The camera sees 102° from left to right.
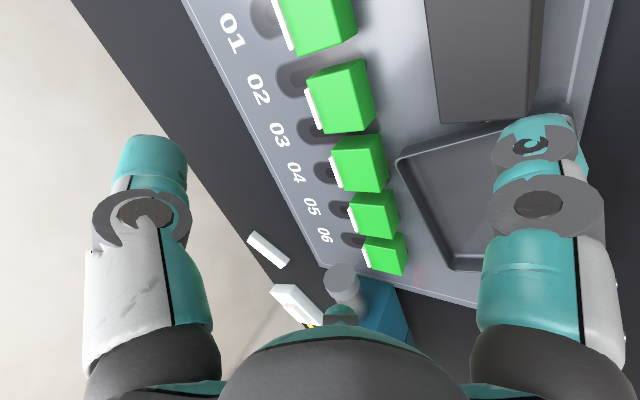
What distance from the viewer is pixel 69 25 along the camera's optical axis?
1.296m

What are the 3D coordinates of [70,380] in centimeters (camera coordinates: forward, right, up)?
(139.4, -133.6, -96.6)

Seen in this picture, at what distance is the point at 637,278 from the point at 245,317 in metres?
2.481

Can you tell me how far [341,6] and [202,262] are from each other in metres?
2.060

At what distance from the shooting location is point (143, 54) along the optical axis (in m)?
0.438

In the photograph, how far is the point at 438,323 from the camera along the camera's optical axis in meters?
0.521

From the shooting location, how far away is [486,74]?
0.548 feet

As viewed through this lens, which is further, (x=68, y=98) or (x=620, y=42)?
(x=68, y=98)

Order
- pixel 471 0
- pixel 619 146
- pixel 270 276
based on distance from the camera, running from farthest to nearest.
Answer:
pixel 270 276 > pixel 619 146 > pixel 471 0

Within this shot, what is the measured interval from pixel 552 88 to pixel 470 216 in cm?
14.8

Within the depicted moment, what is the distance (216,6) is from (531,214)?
1.188 feet

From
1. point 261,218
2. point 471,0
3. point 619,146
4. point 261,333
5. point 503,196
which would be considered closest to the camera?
point 503,196

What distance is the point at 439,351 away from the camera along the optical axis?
23.48 inches

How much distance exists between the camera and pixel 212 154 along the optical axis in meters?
0.536

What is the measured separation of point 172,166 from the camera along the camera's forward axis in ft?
0.300

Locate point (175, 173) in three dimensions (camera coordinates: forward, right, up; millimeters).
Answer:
(91, -50, 9)

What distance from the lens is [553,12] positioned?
172 mm

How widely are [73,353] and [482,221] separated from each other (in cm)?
202.9

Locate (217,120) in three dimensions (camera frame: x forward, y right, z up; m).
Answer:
(0.453, -0.178, 0.138)

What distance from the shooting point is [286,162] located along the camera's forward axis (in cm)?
41.1

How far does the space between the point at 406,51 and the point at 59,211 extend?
5.819 feet

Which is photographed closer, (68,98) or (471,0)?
(471,0)

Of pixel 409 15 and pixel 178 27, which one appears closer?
pixel 409 15
